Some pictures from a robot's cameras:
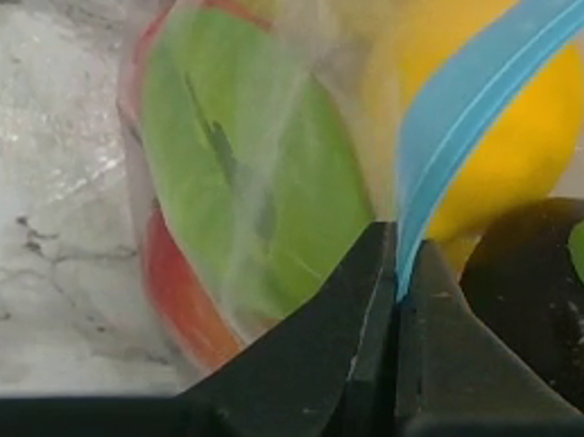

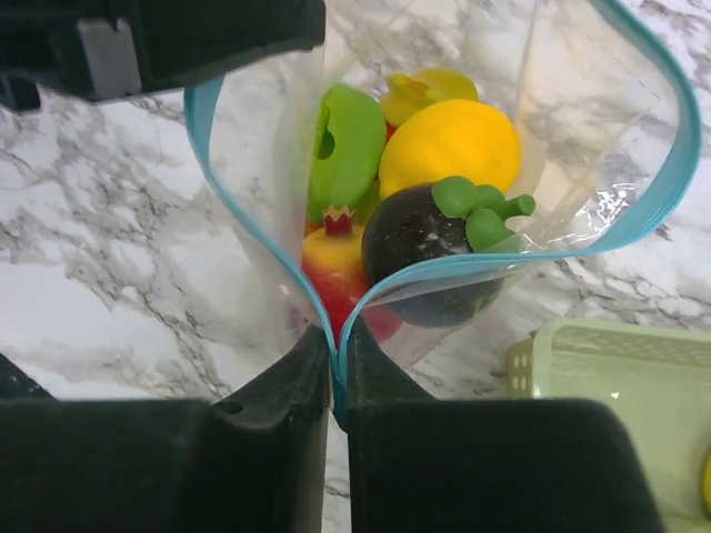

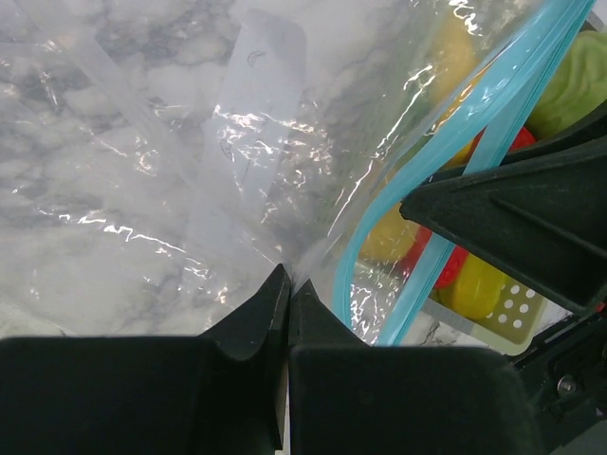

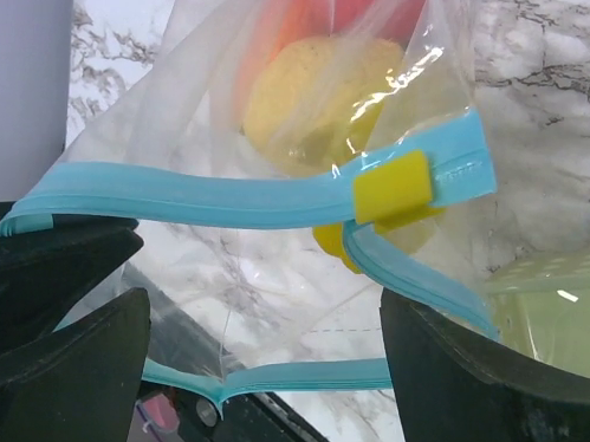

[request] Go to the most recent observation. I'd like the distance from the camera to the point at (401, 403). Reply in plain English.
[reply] About 12.2 cm.
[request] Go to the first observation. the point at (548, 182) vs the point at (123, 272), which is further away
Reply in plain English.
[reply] It's the point at (123, 272).
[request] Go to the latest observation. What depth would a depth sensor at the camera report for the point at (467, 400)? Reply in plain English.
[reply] 7.8 cm.
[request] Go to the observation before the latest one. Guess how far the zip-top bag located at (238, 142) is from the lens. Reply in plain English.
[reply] Depth: 30.7 cm.
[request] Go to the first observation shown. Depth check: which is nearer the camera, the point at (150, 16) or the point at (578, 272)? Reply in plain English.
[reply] Going with the point at (578, 272).
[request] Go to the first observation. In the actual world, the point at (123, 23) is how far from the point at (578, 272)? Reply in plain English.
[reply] roughly 21.3 cm
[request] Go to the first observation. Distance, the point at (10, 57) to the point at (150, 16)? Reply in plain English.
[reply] Around 5.3 cm, point to point.
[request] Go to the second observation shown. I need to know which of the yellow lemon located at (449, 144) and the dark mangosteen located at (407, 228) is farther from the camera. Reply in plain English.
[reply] I'd go with the yellow lemon.
